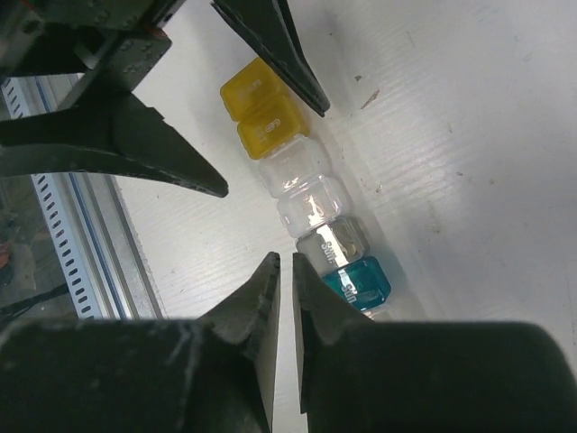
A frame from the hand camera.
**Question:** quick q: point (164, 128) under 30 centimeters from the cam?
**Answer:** Yes

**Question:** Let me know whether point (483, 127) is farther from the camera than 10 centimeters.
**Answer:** Yes

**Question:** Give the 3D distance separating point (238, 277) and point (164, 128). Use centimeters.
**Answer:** 12.7 centimeters

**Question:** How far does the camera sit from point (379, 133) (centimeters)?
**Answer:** 21.9 centimeters

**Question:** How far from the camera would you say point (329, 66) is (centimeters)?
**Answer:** 22.9 centimeters

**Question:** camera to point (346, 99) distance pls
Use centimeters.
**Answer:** 22.6 centimeters

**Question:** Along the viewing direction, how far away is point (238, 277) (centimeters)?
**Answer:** 27.5 centimeters

